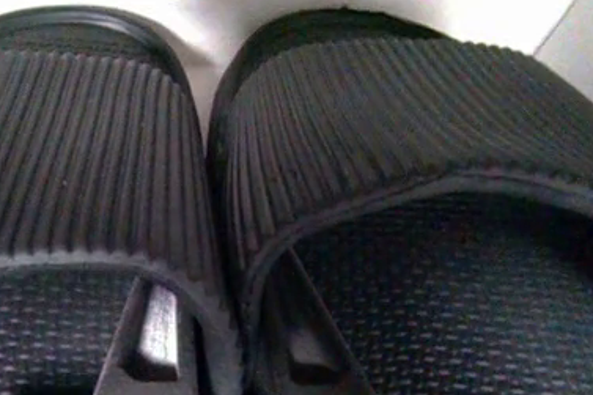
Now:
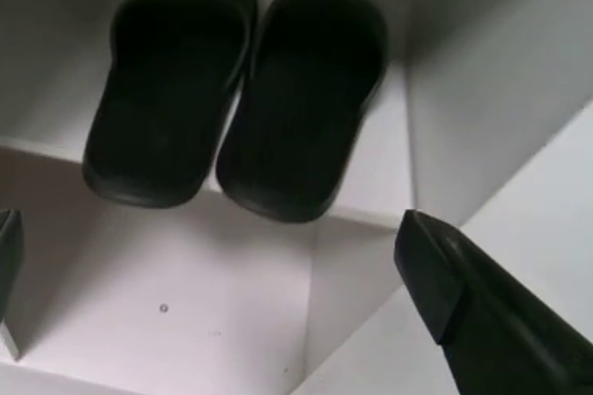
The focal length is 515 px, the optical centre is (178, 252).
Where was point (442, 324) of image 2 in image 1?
on the gripper
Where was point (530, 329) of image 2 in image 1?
on the gripper
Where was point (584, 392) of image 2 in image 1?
on the gripper
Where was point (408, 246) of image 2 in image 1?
on the gripper
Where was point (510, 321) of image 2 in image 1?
on the gripper
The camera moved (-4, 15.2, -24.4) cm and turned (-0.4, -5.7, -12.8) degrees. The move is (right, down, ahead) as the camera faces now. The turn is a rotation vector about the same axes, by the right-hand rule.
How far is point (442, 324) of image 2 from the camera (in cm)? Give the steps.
Match in image 1: it moves with the camera, so can't triangulate
Estimated depth ≈ 10.7 cm
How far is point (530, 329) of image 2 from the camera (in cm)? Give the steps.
Match in image 1: it moves with the camera, so can't triangulate
Estimated depth ≈ 8.4 cm
